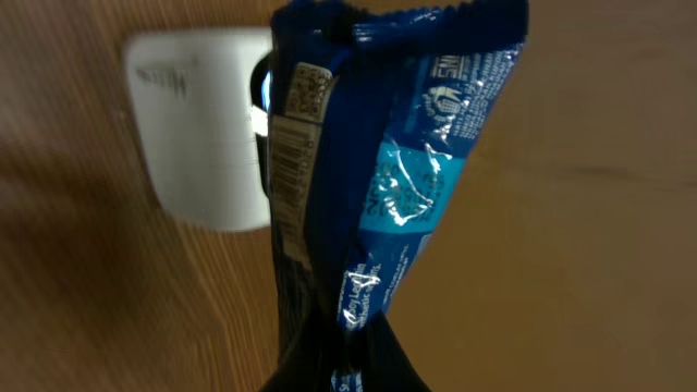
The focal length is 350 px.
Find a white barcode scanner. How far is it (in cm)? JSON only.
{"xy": [190, 66], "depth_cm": 15.7}
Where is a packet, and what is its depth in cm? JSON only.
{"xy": [388, 80], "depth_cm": 6.9}
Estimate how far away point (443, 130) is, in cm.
7.2
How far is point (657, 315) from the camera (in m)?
0.235
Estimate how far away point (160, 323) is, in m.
0.203
